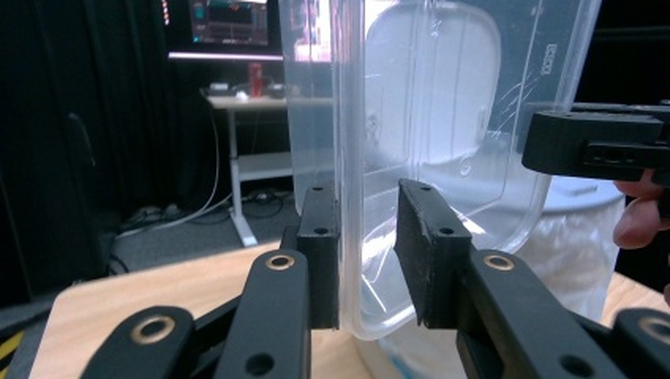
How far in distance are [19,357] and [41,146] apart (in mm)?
667

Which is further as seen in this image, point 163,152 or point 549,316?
point 163,152

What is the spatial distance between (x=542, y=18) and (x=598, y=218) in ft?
0.433

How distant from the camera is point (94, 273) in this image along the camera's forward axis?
1.355 meters

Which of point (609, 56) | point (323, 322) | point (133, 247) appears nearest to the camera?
point (323, 322)

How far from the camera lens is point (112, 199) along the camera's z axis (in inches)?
69.78

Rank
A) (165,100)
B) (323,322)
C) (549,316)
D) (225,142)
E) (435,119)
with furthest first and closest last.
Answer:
(225,142), (165,100), (435,119), (323,322), (549,316)

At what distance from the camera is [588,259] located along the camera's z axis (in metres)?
0.222

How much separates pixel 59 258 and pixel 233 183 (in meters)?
0.839

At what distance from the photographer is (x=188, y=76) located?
1845 millimetres

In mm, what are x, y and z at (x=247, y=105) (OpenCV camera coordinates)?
(-374, -361, 1453)

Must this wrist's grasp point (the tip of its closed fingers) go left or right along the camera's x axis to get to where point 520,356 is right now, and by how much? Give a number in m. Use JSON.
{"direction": "right", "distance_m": 0.017}

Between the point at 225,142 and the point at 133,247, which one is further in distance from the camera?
the point at 225,142

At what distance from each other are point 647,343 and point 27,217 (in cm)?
152.5

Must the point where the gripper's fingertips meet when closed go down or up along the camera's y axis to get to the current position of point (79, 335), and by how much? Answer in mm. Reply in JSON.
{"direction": "down", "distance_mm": 165}

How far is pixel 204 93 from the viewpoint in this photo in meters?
1.598

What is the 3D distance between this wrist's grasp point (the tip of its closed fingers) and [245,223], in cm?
187.4

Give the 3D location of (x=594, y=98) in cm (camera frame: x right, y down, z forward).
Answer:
(98.1, -34.6, 128.6)

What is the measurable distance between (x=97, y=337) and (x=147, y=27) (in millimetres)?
1780

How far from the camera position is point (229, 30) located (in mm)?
1681

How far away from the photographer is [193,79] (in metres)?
1.857

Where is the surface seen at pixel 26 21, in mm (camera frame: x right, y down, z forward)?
(-935, -511, 1033)

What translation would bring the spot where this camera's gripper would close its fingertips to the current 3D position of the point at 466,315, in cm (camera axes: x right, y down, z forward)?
(1.9, 2.0, -4.0)

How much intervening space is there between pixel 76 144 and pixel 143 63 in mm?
753

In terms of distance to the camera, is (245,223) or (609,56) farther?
(245,223)

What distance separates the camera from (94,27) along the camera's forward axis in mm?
1620

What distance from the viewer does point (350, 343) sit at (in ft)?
1.361
